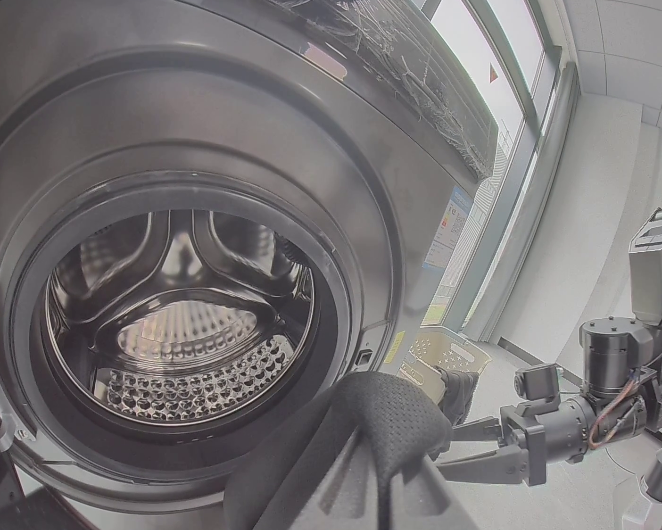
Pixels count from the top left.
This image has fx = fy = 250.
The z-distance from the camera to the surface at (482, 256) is 1.66m.
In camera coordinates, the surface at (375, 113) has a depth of 0.18m.
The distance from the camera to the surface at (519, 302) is 1.71m.
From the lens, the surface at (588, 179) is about 1.27m away.
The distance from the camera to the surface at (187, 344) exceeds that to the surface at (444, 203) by 0.19m.
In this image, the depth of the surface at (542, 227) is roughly 1.57m.
